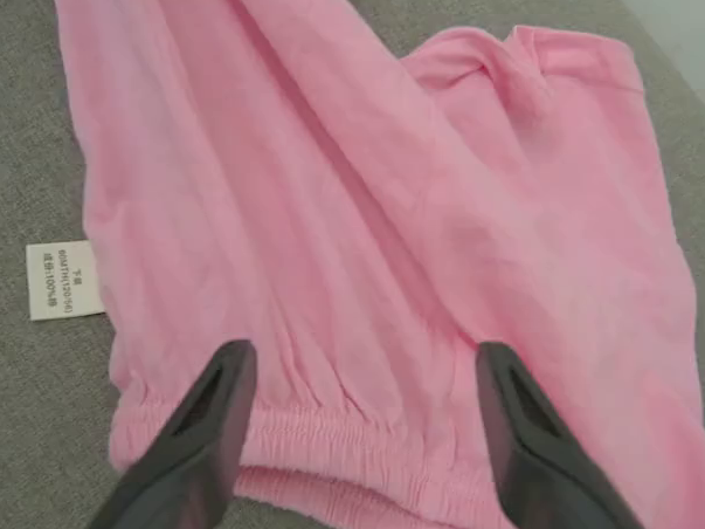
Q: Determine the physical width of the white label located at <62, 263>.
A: 2.2cm
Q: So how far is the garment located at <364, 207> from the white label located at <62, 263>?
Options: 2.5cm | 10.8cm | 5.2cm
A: 10.8cm
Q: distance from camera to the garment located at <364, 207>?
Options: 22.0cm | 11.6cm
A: 22.0cm
